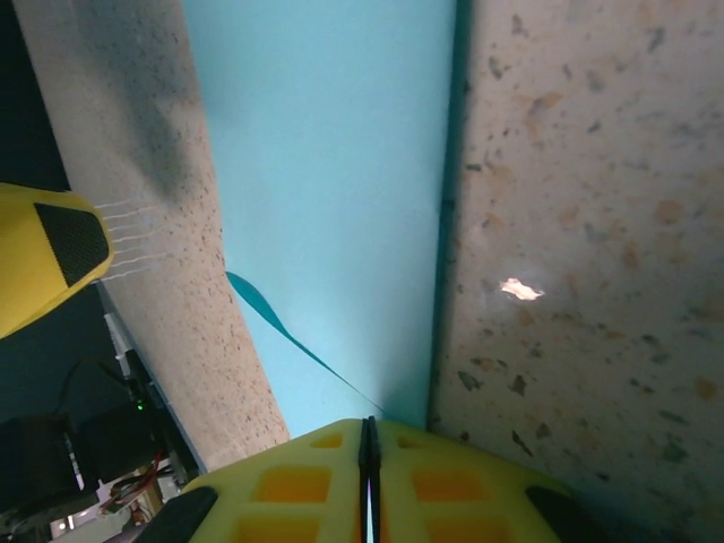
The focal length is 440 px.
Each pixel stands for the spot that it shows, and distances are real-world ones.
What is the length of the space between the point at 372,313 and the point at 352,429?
0.87 inches

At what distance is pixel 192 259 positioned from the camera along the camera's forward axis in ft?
0.61

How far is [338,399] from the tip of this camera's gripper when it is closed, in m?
0.02

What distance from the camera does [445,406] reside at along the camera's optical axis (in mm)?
79

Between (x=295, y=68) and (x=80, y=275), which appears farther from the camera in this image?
(x=80, y=275)

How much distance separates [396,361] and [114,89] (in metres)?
0.21

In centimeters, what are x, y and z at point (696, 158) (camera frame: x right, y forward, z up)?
(3.0, 4.0, 1.1)

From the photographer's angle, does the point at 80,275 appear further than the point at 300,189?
Yes

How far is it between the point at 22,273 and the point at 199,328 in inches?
3.21

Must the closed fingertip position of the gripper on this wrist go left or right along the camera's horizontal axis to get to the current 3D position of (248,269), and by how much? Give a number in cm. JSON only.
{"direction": "left", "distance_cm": 3.7}

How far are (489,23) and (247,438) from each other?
0.20 meters

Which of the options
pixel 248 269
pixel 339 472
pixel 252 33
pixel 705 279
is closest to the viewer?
pixel 705 279

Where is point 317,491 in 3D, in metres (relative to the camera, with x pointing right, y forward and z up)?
(-0.007, 0.069, -0.034)

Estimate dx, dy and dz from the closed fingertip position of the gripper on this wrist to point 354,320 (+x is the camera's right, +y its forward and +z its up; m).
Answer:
(-0.003, 0.001, 0.025)

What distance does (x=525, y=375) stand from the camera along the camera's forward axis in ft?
0.21

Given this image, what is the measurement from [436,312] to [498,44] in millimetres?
40

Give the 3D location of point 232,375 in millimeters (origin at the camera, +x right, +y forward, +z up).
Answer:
(-57, 191, -43)

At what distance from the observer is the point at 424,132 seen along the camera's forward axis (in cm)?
6.4

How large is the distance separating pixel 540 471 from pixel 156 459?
43.7 cm

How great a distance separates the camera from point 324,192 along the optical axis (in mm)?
90

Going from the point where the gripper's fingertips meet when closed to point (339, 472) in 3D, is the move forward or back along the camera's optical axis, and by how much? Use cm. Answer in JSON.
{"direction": "back", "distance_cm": 2.6}

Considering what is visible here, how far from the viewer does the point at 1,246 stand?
0.14 metres

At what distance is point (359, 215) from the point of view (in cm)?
8.2

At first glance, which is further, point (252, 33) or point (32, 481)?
point (32, 481)

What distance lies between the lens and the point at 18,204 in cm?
14.0

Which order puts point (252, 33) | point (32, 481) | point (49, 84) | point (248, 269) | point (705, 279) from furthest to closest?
point (49, 84) → point (32, 481) → point (248, 269) → point (252, 33) → point (705, 279)

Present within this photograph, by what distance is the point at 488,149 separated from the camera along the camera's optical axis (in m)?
0.06
